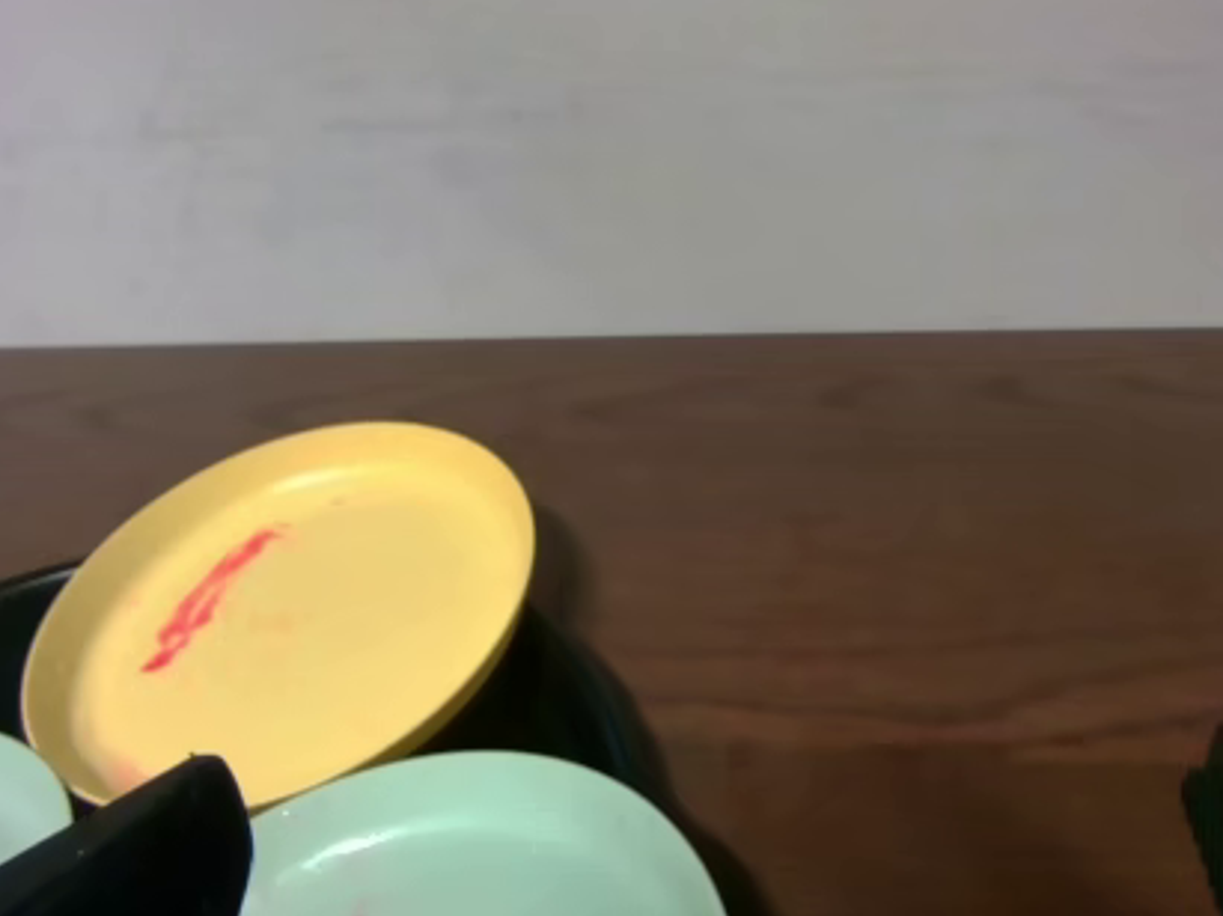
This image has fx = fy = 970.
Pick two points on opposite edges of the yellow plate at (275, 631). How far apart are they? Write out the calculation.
Physical size: about 17.6 cm
Edges: (24, 717), (532, 521)
Size in pixels = sqrt((532 - 24)^2 + (717 - 521)^2) = 544 px
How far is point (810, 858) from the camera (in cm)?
28.3
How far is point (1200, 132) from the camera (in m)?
0.533
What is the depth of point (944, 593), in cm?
38.5
